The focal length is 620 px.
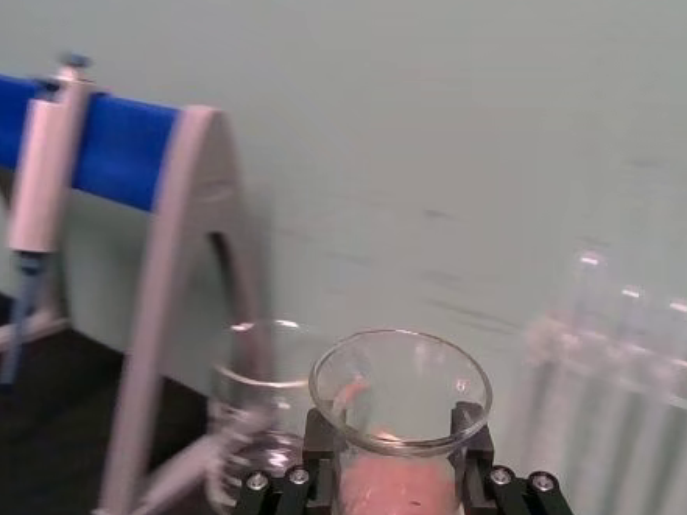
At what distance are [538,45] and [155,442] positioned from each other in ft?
1.35

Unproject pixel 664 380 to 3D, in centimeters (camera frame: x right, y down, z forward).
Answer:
(18.2, 7.0, 34.2)

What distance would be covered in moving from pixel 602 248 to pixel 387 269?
0.15 meters

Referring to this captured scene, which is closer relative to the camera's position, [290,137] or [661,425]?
[661,425]

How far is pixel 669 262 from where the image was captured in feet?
1.09

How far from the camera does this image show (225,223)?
0.41 metres

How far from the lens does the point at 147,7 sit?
510 millimetres

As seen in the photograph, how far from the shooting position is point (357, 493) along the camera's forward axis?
0.14 m

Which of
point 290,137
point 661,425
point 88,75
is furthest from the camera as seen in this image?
point 88,75

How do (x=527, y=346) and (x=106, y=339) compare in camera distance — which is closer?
(x=527, y=346)

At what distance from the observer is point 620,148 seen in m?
0.33

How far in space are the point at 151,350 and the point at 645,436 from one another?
0.993 ft

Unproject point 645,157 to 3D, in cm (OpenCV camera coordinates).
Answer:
(16.5, -5.5, 32.6)

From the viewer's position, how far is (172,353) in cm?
59.1

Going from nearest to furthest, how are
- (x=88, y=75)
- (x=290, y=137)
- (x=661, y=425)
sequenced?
(x=661, y=425), (x=290, y=137), (x=88, y=75)

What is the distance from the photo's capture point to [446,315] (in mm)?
419

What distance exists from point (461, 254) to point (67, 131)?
0.28 m

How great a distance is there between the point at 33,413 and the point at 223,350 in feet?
0.53

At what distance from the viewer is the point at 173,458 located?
465 mm

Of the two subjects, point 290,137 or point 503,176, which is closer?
point 503,176

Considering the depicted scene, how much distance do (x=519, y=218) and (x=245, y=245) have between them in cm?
18.9

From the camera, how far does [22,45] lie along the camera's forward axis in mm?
616

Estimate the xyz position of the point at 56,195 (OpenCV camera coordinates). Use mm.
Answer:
(-195, -43, 422)
